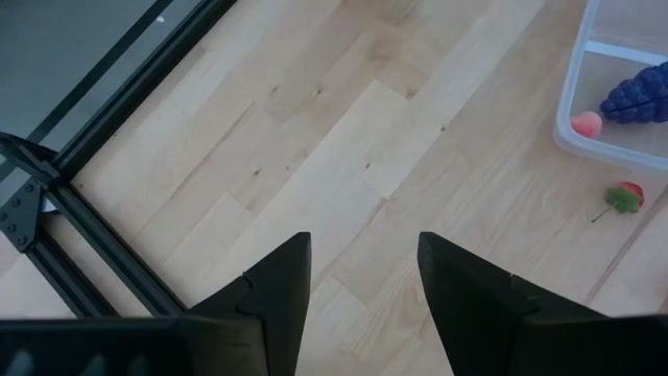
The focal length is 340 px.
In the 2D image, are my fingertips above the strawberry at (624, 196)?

No.

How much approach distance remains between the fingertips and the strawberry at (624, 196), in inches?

7 inches from the fingertips.

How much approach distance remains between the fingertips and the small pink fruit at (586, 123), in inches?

8 inches from the fingertips.

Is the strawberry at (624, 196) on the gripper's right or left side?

Confirmed: right.

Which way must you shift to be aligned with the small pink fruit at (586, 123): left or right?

Should be right.

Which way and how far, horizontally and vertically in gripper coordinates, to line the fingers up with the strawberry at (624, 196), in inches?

Move 9 inches right and 2 inches down.

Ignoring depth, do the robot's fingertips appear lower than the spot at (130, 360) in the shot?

No.

